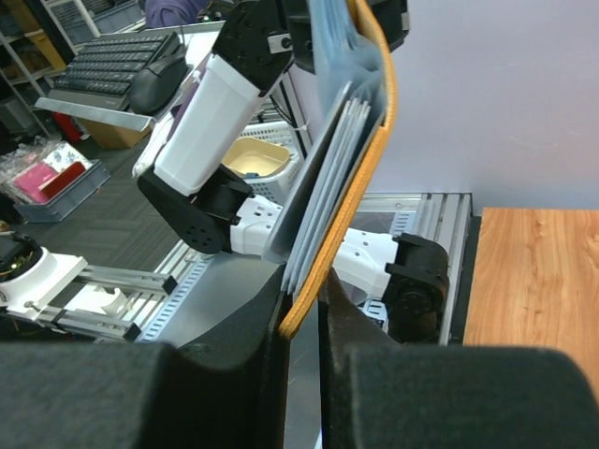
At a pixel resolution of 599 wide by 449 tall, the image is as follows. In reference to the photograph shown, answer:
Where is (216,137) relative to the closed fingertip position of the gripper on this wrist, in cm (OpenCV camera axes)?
(-8.3, -10.4, 24.7)

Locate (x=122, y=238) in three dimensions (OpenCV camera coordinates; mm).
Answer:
(-1141, 87, 2668)

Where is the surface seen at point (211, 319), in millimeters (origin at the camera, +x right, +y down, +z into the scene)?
(-147, 160, 687)

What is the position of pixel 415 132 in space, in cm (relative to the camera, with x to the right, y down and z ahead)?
(20.3, -16.1, 69.1)

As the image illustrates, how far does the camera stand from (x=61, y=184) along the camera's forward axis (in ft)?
10.648

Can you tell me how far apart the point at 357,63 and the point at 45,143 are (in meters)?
3.971

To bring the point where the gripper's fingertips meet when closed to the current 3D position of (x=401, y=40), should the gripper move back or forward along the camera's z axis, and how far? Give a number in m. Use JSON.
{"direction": "forward", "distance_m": 0.067}

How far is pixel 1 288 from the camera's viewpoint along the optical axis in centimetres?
80.8

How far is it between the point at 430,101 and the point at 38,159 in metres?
3.425

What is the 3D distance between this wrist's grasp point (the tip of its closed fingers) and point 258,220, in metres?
0.331

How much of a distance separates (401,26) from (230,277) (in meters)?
0.606

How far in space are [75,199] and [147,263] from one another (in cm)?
137.0

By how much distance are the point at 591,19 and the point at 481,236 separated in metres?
0.331

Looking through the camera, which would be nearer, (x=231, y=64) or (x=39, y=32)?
(x=231, y=64)

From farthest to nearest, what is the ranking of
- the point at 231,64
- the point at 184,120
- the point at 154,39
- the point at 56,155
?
1. the point at 56,155
2. the point at 154,39
3. the point at 184,120
4. the point at 231,64

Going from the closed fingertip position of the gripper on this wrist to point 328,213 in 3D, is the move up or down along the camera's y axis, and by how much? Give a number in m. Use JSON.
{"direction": "up", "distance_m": 0.021}

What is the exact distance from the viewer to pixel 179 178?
1.452 feet

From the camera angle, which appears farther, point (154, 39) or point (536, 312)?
point (154, 39)

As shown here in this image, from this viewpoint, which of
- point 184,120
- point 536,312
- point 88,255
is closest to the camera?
point 184,120

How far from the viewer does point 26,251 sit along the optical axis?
83.5 centimetres

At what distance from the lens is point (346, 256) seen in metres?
0.456

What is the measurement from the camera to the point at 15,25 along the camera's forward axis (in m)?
3.802

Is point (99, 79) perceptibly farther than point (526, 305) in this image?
Yes

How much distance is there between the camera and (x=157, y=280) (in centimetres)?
78.2

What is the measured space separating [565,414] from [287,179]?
2.551 feet

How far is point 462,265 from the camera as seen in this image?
0.622m

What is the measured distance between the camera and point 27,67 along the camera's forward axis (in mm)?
4012
